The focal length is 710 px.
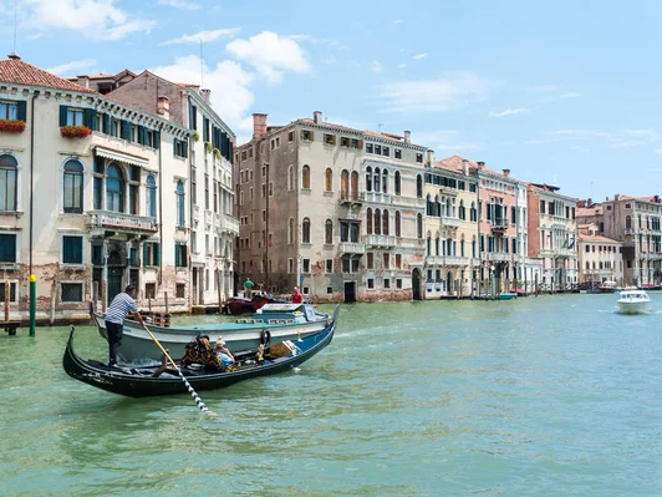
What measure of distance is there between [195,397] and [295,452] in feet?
7.46

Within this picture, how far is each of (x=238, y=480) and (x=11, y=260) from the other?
16.2 metres

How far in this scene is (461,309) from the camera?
31.8m

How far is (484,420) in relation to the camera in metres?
8.41

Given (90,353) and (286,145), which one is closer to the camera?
(90,353)

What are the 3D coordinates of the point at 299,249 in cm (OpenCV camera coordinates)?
(-159, 6, 3563)

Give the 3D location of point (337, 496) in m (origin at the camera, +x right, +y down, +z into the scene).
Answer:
(0.06, 2.01, 5.80)

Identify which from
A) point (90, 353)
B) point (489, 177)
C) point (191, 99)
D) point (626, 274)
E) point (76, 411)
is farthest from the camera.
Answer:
point (626, 274)

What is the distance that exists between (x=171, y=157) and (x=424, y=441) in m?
19.4

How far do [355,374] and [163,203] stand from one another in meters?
14.3

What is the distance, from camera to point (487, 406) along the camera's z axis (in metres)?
9.22

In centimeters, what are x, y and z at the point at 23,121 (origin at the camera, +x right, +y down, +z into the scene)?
(-875, -360, 2009)

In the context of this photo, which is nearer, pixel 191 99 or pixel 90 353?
pixel 90 353

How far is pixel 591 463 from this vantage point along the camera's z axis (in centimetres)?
673

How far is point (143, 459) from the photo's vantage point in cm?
671

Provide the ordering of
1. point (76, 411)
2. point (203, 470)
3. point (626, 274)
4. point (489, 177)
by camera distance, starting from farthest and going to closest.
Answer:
1. point (626, 274)
2. point (489, 177)
3. point (76, 411)
4. point (203, 470)

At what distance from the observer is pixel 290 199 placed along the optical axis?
36309mm

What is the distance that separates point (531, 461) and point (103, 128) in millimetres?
18329

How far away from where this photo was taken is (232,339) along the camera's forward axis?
12.6 m

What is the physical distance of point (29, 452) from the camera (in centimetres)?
690

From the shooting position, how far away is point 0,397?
30.9ft

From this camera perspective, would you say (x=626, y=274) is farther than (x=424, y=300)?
Yes

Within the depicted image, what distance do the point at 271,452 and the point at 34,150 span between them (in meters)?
16.3
